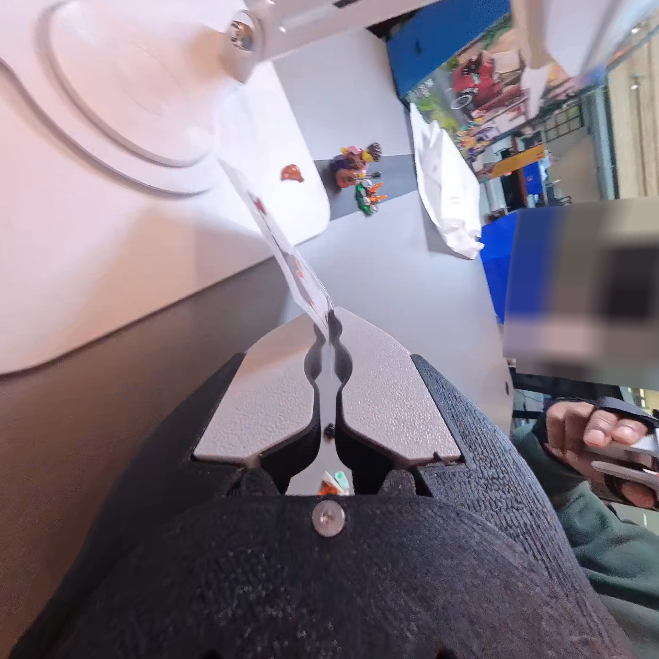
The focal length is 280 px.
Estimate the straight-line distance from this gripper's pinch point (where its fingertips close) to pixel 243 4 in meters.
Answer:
0.216

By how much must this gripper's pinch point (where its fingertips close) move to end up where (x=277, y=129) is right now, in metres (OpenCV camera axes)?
(-0.035, -0.129, 0.047)

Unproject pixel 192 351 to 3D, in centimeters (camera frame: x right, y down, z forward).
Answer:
(-6.6, 1.1, 13.3)

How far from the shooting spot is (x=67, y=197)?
0.337 feet

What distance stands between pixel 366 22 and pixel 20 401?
209 millimetres

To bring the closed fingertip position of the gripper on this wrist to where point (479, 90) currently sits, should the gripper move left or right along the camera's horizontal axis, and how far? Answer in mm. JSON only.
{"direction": "right", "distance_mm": 214}

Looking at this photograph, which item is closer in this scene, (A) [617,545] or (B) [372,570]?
(B) [372,570]

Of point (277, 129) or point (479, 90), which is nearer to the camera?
point (277, 129)

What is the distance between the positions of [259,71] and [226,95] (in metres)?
0.047

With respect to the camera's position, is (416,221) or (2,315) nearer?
(2,315)

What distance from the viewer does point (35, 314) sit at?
93 mm

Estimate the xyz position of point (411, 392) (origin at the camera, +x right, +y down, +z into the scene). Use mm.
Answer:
(24, 19, 81)

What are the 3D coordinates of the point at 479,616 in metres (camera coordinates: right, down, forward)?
(0.021, 0.041, 0.040)

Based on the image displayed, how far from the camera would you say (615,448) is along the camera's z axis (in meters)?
0.257

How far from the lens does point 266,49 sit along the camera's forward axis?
6.07 inches

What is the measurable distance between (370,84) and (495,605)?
0.432 metres

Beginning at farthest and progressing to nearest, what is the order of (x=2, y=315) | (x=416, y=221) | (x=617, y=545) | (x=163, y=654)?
(x=617, y=545) → (x=416, y=221) → (x=2, y=315) → (x=163, y=654)

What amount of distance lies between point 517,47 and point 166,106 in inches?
17.60

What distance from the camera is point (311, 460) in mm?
77

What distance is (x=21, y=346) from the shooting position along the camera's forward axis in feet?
0.293

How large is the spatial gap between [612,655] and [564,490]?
49.6 cm

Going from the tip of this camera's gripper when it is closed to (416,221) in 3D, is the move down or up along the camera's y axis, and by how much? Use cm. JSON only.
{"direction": "up", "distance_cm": 13.7}

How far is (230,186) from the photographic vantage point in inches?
6.15

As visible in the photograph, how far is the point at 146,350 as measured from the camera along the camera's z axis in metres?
0.119

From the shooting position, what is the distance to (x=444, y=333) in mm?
405

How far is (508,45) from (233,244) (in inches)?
17.40

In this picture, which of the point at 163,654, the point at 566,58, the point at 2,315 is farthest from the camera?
the point at 566,58
